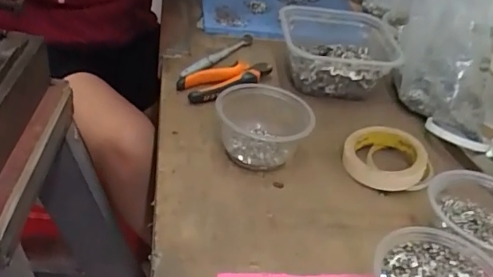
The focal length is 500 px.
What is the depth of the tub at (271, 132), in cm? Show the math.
Endpoints: (218, 120), (315, 120)
Real size ≈ 11.8 cm
Size in pixels = 315 - 218 = 97 px
Depth = focal length * real size / size in pixels = 500 * 11.8 / 97 = 60.8 cm
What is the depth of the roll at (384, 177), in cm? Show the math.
Endpoints: (342, 159), (429, 159)
Real size ≈ 10.9 cm
Size in pixels = 429 - 342 = 87 px
Depth = focal length * real size / size in pixels = 500 * 10.9 / 87 = 62.6 cm
